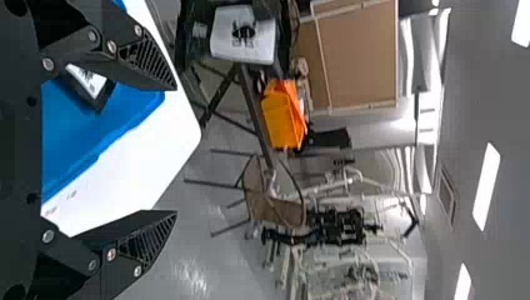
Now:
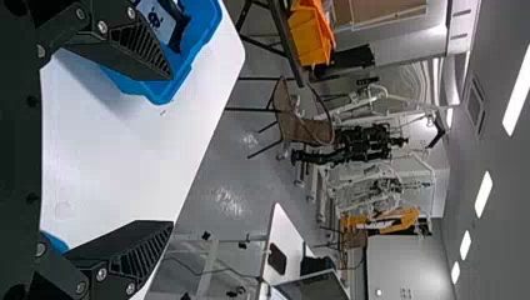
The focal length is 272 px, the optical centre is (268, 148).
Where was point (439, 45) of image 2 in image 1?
[409, 135]
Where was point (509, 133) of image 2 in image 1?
[481, 227]
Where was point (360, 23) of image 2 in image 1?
[337, 108]
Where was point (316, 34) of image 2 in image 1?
[288, 119]
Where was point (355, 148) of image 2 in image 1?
[329, 231]
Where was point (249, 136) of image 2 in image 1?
[217, 211]
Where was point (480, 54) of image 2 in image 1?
[446, 148]
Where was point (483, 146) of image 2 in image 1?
[457, 238]
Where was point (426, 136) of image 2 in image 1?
[401, 225]
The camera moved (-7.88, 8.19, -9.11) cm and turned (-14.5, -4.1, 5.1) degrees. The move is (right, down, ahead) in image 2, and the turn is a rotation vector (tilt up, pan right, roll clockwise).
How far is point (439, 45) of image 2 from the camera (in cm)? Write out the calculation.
In image 1: (409, 135)
Lens distortion: small
Corrected for the turn = (409, 135) rotated by (14.5, 4.1, -5.1) degrees = (438, 47)
Parallax in y = 47 - 45 = 2 px, too small to triangulate
Depth ≈ 434.9 cm
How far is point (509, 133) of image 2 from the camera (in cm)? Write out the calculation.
In image 1: (481, 227)
Lens distortion: small
Corrected for the turn = (481, 227) rotated by (14.5, 4.1, -5.1) degrees = (510, 138)
Parallax in y = 138 - 133 = 5 px, too small to triangulate
Depth ≈ 355.3 cm
